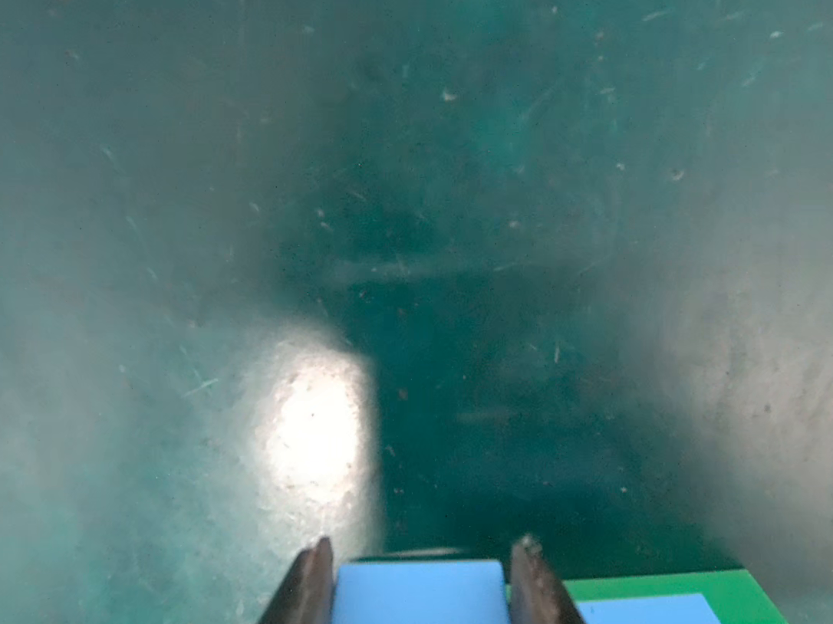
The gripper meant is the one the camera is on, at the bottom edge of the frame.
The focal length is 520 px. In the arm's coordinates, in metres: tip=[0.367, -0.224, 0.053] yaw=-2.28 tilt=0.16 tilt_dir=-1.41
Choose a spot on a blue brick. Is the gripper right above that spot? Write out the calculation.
Blue brick: pixel (418, 614)
Where the gripper would land: (427, 588)
Gap right in the picture: about -0.003 m
Gap up in the picture: about 0.002 m
Picture right, in the arm's axes = (cos(yaw), sin(yaw)) = (cos(-2.28), sin(-2.28)) = (-0.651, -0.759)
Picture up, in the arm's axes = (-sin(yaw), cos(yaw)) = (0.759, -0.651)
Move = gap right * picture right + gap up * picture up = -0.003 * (-0.651, -0.759) + 0.002 * (0.759, -0.651) = (0.003, 0.001) m
Target = tip + move = (0.367, -0.224) + (0.003, 0.001) = (0.370, -0.223) m
Distance to move = sqrt(0.003^2 + 0.001^2) = 0.003 m
Lined up (within 0.02 m)? 0.003 < 0.02, so yes
